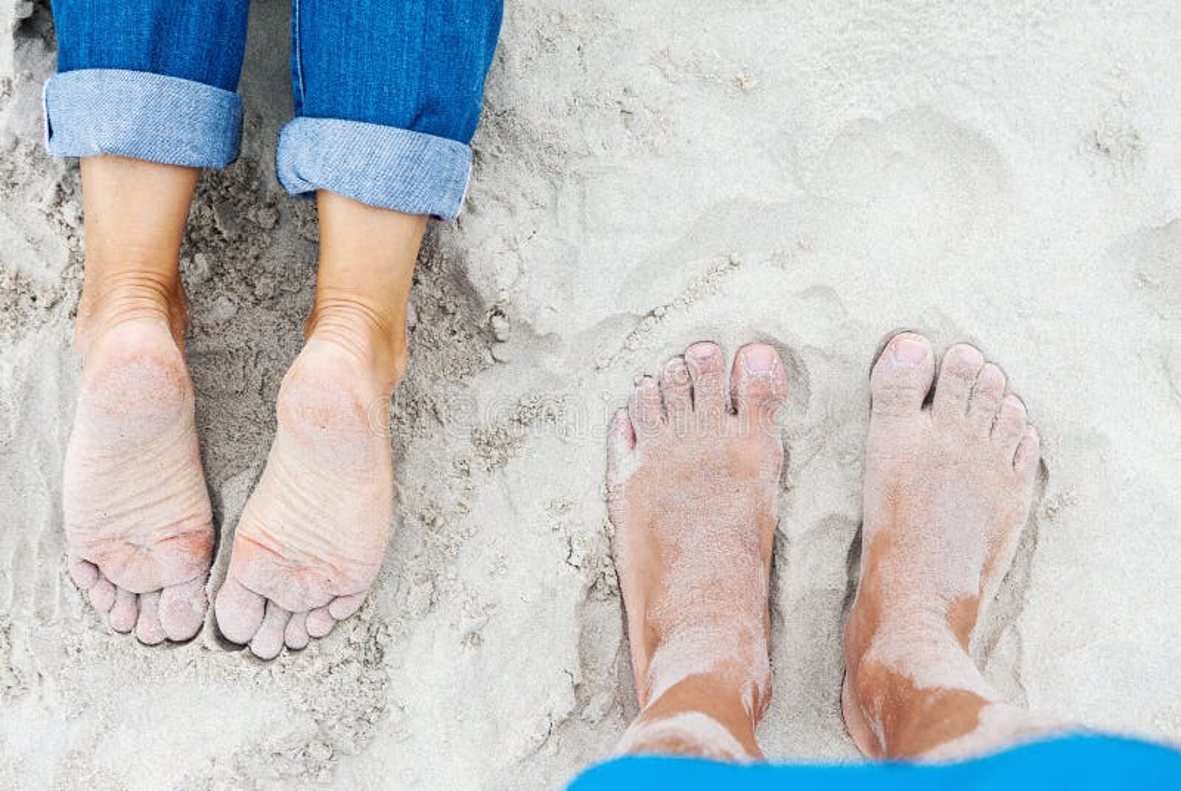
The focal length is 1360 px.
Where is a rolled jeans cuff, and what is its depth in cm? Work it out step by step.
Position in the image: (142, 117)
Opposite edges: (45, 106), (241, 129)
Apparent span = sqrt((241 - 45)**2 + (129 - 106)**2) = 197 px
Physical span ~ 13.5 cm
Depth = focal length * physical span / apparent span = 1360 * 13.5 / 197 = 93.2 cm
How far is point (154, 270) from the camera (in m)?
0.967
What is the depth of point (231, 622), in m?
1.036
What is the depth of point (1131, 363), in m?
1.046
